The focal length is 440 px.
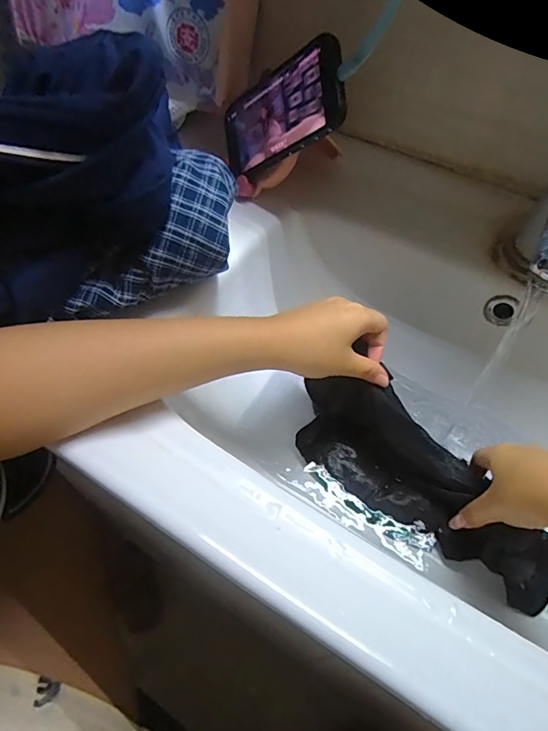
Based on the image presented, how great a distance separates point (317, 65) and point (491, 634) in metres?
0.424

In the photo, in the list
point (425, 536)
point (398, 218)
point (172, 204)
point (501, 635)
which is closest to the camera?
point (501, 635)

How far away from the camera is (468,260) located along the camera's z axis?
442 millimetres

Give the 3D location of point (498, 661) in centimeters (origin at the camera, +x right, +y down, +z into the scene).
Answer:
(12.4, 16.3, 24.1)

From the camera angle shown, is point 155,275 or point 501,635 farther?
point 155,275

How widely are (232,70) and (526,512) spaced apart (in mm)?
470

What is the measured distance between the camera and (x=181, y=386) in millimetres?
310

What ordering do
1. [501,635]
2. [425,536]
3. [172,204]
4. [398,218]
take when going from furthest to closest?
[398,218] > [425,536] > [172,204] > [501,635]

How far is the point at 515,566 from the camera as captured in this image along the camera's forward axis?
1.243 feet

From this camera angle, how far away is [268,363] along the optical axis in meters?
0.323

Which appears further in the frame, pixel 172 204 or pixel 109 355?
pixel 172 204

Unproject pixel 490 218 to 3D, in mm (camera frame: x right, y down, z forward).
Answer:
(224, -152, 452)

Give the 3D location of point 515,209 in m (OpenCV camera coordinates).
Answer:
(0.250, -0.162, 0.452)

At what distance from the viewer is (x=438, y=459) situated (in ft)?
1.296

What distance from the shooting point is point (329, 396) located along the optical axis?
41.5 centimetres

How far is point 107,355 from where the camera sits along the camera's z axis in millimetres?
267

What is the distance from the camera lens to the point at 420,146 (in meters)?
0.472

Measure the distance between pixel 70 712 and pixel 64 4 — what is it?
0.668m

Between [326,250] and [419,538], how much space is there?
300mm

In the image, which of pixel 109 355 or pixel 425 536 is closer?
pixel 109 355

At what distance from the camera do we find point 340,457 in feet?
1.407

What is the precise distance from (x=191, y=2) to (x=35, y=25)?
6.42 inches

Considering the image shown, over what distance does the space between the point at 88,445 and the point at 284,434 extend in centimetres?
22.0
